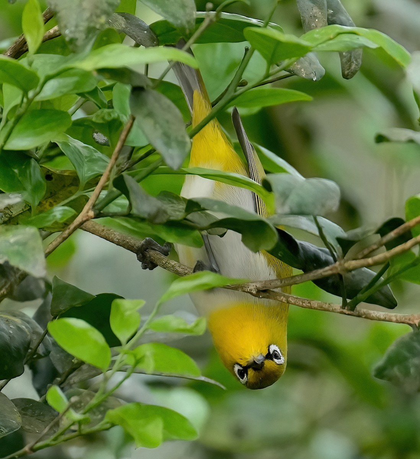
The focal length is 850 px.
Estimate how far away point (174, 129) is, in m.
0.143
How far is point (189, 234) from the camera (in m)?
0.169
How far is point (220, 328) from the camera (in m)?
0.249
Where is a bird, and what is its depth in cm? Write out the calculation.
Position in the image: (228, 255)
Opposite edges: (196, 69), (261, 388)
Span in the image = √((261 - 196)² + (388 - 69)²) = 326 px
Physical span ≈ 9.5 cm
Distance from the camera = focal length × physical span / span in the image = 850 × 9.5 / 326 = 24.8 cm
